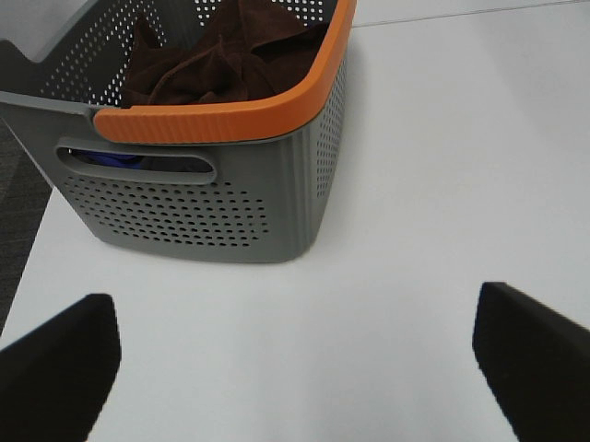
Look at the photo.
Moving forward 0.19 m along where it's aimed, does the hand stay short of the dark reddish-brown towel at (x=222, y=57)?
Yes
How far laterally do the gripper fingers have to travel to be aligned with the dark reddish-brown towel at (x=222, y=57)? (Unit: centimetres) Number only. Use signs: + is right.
-6.2
